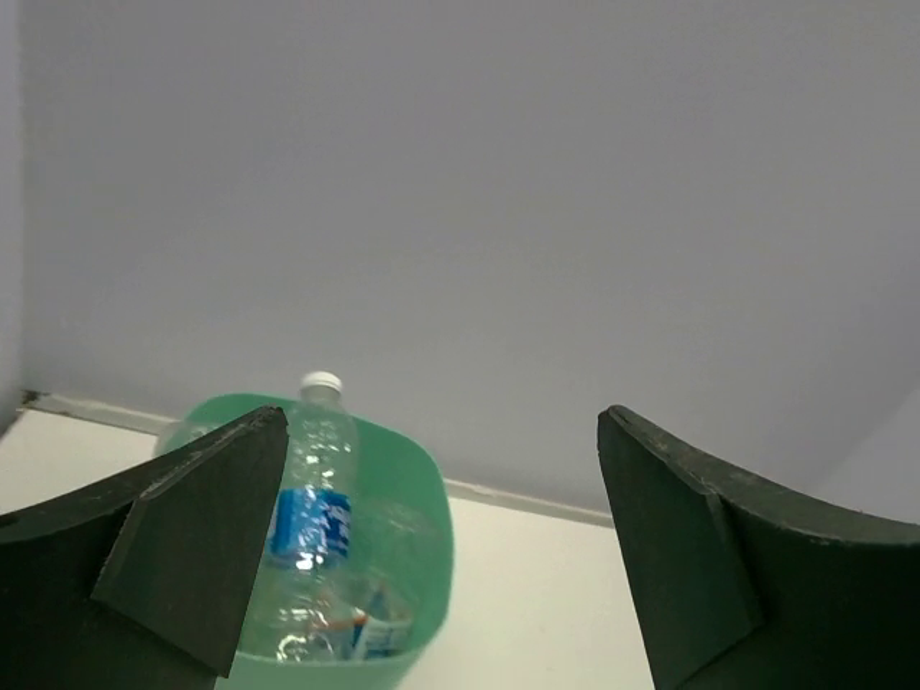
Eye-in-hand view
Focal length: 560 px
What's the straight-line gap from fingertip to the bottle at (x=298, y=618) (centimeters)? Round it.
29cm
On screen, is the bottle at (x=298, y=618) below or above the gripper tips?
below
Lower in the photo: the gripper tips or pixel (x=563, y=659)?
pixel (x=563, y=659)
